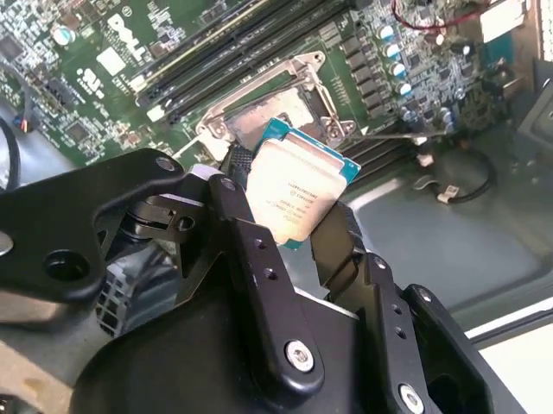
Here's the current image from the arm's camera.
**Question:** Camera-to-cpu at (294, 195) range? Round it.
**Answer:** Around 15 centimeters.

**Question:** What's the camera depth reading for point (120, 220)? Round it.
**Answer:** Its depth is about 9 centimeters.

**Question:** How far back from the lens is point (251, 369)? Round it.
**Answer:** Roughly 6 centimeters from the viewpoint.

